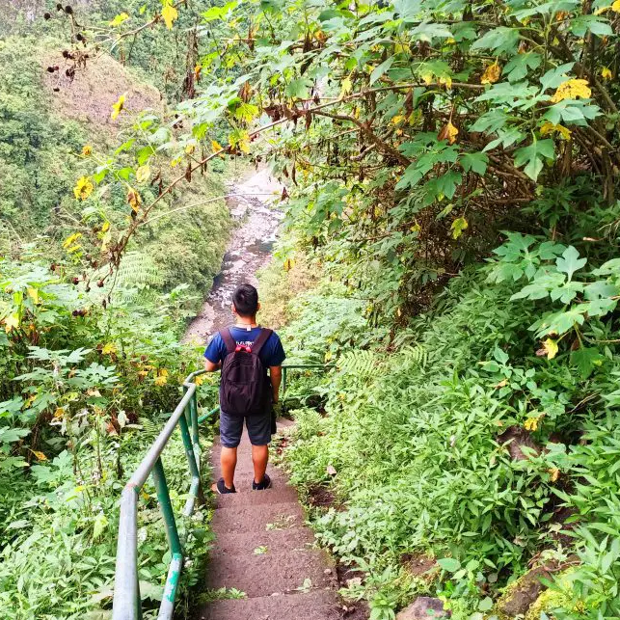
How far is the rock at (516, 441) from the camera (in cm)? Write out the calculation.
Opposite edges: (511, 426), (535, 457)
True size ≈ 23.0 cm
Apparent size = √((535 - 511)² + (457 - 426)²) = 39 px
Focal length ≈ 490 px
Distance = focal length × true size / apparent size = 490 × 23.0 / 39 = 289.0 cm
